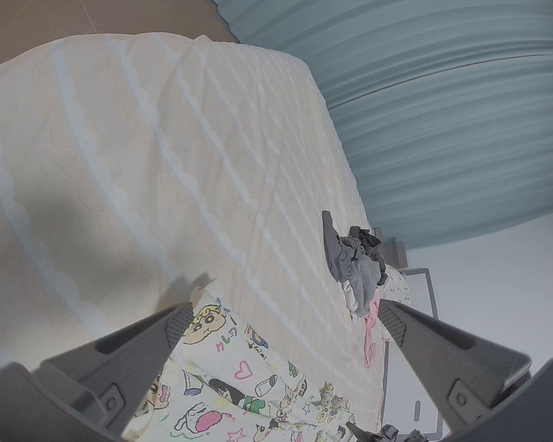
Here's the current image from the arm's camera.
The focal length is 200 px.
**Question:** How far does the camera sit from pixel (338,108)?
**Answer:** 1.23 m from the camera.

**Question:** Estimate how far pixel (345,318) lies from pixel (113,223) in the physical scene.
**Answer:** It's about 0.64 m.

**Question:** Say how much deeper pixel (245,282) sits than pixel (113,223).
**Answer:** Just about 0.12 m.

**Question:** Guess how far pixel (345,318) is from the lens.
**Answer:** That's 0.57 m.

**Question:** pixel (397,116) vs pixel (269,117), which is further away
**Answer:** It's pixel (397,116).

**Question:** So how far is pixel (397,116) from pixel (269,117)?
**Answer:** About 1.24 m, straight-line.

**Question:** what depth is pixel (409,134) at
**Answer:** It's about 1.17 m away.

